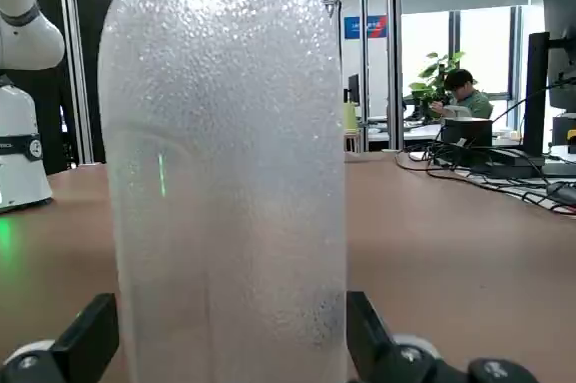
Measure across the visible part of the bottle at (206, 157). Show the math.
Real size ≈ 8.2 cm
Edges: (107, 159), (343, 155)
Apparent size = √((343 − 107)² + (159 − 155)²) = 236 px
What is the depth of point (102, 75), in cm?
12.5
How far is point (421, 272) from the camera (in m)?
0.406
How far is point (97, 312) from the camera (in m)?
0.123
